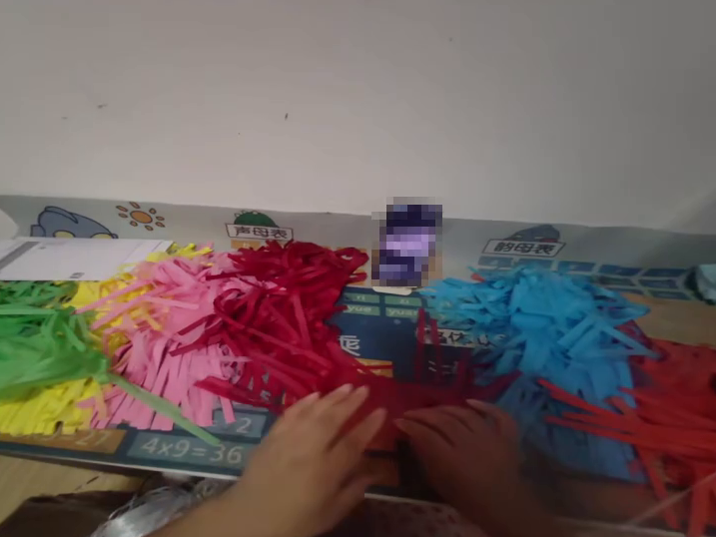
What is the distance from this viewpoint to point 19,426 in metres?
0.27

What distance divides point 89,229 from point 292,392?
605 millimetres

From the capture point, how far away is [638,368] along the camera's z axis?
43.7 cm

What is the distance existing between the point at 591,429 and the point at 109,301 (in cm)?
65.8

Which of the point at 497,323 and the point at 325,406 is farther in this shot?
the point at 497,323

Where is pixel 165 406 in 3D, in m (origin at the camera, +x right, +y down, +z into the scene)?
(-0.227, 0.217, 0.319)

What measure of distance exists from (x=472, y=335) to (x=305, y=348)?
256 millimetres

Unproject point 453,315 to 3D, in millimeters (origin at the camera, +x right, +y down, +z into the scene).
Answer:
(149, 102, 526)

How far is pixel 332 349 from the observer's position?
0.42 meters

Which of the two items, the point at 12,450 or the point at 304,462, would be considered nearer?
the point at 304,462

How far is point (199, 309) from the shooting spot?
43.6 centimetres

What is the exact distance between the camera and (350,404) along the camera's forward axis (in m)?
0.26

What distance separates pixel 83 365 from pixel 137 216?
40.5cm

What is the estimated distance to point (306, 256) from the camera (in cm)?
55.9

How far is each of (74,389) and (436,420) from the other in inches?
16.22

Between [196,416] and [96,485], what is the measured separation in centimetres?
97.1

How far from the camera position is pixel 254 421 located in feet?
1.07

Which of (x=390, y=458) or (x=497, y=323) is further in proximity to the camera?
(x=497, y=323)

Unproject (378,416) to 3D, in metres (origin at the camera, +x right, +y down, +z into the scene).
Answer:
(0.017, 0.168, 0.256)

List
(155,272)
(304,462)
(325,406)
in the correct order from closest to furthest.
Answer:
(304,462) → (325,406) → (155,272)

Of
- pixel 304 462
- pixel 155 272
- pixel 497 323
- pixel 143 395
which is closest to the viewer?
pixel 304 462

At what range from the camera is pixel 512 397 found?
0.40 metres

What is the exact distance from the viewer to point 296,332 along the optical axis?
1.365 feet
